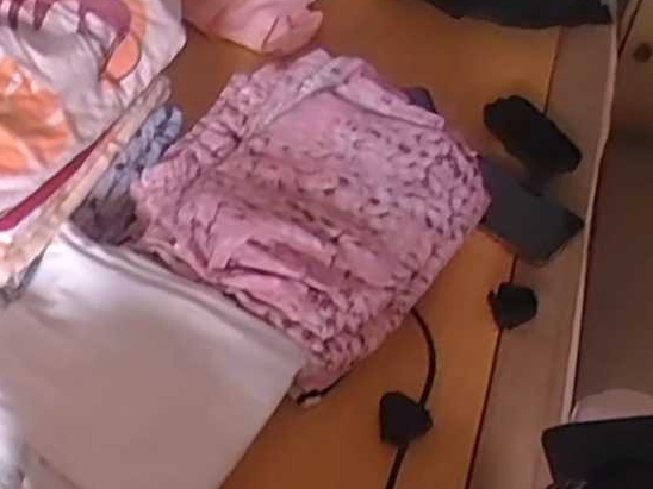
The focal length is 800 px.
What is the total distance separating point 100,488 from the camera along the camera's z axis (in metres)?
0.502

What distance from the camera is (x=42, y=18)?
62.4cm

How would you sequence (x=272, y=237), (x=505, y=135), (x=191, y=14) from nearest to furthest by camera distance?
(x=272, y=237)
(x=505, y=135)
(x=191, y=14)

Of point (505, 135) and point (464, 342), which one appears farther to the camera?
point (505, 135)

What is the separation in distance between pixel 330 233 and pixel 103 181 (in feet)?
0.618

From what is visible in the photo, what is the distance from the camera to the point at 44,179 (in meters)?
0.571

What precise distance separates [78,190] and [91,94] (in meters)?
0.074

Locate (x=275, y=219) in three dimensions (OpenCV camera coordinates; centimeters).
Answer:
(-3.8, -1.8, 61.0)

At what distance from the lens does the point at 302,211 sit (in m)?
0.621

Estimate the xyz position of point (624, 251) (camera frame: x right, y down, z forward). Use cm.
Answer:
(60.8, 1.5, 161.2)

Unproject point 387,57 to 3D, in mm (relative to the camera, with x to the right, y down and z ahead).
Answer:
(72, -217, 945)

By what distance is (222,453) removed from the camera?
1.739 feet

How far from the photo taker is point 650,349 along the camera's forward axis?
166.1cm

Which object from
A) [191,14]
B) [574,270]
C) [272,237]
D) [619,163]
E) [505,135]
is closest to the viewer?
[272,237]

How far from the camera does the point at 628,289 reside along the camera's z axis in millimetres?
1642

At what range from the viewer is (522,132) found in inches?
30.76

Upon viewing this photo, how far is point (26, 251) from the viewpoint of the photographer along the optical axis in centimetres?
59.5

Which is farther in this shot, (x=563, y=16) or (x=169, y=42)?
(x=563, y=16)

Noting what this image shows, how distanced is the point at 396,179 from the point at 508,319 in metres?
0.147

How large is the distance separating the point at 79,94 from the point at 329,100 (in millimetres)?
198

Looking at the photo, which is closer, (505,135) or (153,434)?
(153,434)

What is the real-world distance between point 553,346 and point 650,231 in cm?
104.0

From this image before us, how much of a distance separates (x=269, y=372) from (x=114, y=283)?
13.1 cm
